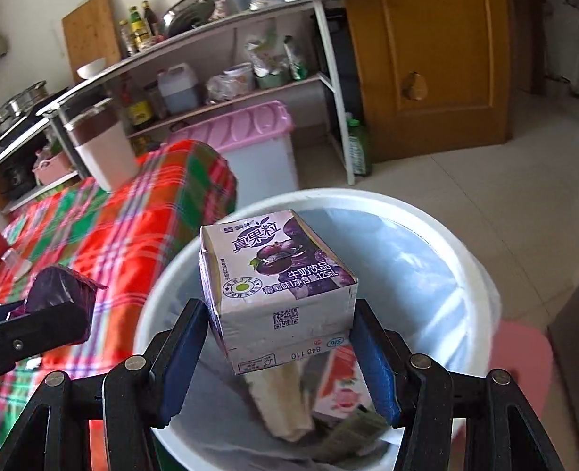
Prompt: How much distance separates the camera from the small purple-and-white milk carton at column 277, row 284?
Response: 100 millimeters

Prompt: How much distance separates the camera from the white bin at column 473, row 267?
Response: 164 millimeters

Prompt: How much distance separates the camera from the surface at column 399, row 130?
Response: 1104 millimeters

